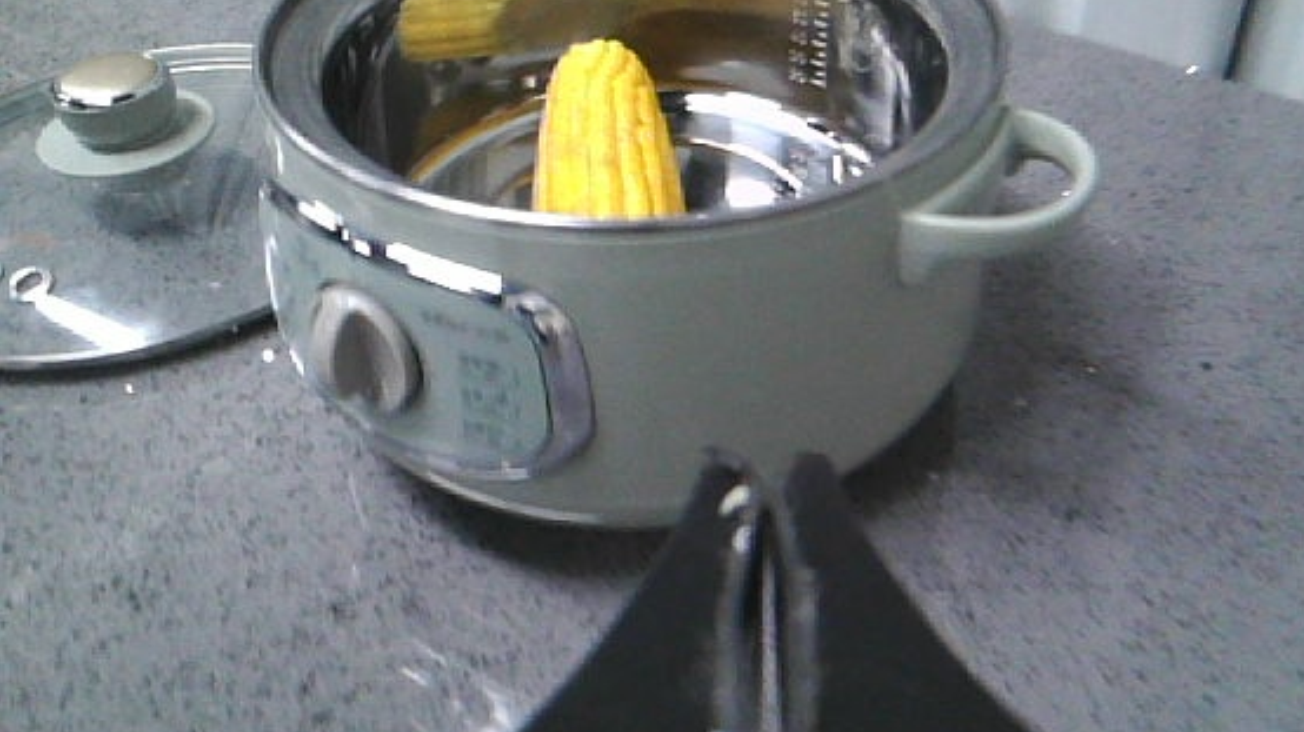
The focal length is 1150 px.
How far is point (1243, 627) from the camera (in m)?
0.349
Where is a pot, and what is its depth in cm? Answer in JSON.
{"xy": [754, 321], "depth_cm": 30.1}
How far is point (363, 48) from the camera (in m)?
0.396
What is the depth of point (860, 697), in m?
0.073
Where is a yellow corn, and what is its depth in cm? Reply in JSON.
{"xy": [606, 135], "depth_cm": 38.9}
